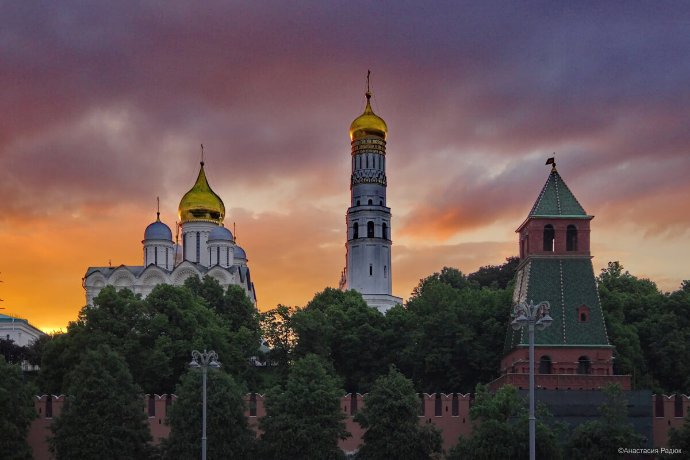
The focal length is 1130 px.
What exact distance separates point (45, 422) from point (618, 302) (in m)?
33.0

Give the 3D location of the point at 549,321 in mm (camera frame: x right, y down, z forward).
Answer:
(6167, 2759, 33875)

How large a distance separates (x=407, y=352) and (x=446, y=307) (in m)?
3.69

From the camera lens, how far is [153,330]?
63.4 metres

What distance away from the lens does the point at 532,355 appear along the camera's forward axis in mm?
34844

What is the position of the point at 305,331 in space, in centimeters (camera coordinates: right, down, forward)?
(-232, 588, 6525)

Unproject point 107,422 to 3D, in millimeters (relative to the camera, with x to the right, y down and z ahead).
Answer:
(-10757, 8728, 50938)

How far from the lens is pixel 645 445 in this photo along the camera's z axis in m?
52.4

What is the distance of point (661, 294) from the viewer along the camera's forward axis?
70.6m

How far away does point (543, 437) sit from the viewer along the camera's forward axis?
156ft

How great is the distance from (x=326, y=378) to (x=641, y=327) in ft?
70.6

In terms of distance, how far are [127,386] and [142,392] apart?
1.61 m

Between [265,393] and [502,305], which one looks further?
[502,305]

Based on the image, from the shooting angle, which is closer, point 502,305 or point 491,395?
point 491,395

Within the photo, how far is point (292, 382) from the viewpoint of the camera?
2057 inches

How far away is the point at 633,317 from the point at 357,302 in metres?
19.5

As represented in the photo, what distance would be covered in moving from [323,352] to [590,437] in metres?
19.5

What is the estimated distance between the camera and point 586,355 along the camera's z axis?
184 feet

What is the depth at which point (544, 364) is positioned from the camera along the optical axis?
56156 millimetres

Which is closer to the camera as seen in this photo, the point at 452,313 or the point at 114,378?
the point at 114,378

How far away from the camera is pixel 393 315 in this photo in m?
68.1
